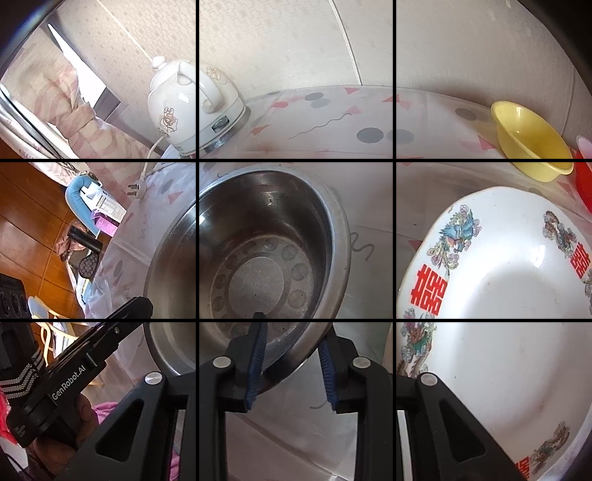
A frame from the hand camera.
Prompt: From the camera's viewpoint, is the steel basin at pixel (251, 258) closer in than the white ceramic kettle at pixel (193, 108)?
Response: Yes.

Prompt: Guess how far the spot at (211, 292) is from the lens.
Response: 7.6 inches.

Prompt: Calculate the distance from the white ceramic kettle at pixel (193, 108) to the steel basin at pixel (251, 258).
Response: 10.1 inches.

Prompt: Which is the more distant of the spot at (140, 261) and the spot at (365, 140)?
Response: The spot at (140, 261).

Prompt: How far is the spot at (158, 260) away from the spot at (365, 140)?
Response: 9.5 inches.

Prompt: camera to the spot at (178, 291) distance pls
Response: 7.0 inches.

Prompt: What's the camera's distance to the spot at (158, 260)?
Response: 6.9 inches.

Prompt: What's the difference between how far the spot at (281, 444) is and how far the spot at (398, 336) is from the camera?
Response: 1.5 inches.

